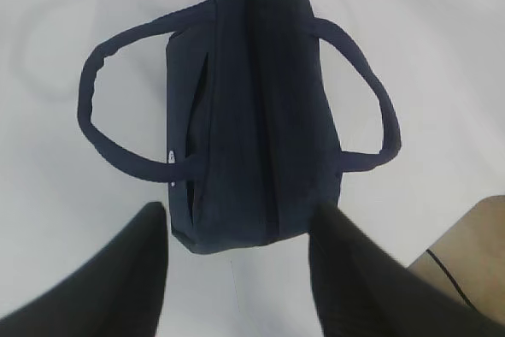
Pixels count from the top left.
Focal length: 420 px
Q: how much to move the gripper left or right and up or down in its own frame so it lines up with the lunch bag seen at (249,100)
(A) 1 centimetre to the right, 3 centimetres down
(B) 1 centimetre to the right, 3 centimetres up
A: (A) 1 centimetre to the right, 3 centimetres down
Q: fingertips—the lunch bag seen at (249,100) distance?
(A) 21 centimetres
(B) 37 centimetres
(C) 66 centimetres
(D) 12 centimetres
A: (A) 21 centimetres
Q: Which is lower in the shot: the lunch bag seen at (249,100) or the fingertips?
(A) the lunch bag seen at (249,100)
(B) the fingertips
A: (B) the fingertips
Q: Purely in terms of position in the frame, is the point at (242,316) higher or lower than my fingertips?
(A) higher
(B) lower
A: (B) lower
